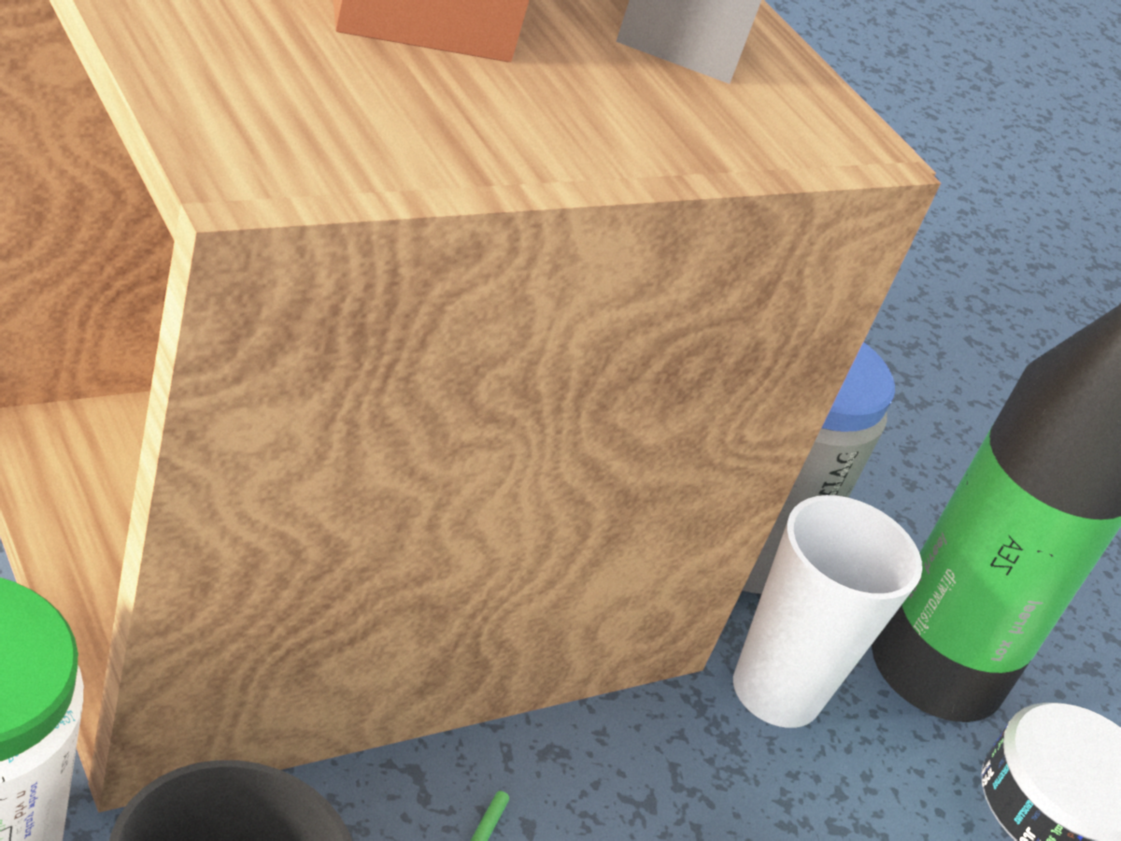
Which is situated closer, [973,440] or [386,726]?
[386,726]

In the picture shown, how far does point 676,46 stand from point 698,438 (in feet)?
0.54

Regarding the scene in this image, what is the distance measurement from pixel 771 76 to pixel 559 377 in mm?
166

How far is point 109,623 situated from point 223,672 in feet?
0.35

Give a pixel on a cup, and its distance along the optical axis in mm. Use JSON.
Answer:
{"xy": [820, 612], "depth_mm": 803}

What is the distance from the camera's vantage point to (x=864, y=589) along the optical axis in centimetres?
85.4

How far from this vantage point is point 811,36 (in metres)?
1.48

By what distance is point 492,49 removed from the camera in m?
0.67

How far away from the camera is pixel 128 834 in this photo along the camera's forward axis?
0.60 m

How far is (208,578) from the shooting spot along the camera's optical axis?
0.65 metres

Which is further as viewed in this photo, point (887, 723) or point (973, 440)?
point (973, 440)

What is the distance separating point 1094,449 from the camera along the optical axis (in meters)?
0.78

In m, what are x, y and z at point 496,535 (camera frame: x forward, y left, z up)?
(0.717, 0.026, -0.048)

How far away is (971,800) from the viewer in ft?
2.82

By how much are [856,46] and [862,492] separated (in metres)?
0.59

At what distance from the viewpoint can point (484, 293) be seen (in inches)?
24.15

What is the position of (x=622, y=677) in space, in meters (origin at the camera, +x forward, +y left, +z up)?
(0.846, -0.030, -0.126)

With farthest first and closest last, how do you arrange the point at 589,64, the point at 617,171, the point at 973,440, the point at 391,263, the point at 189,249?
the point at 973,440 > the point at 589,64 > the point at 617,171 > the point at 391,263 > the point at 189,249
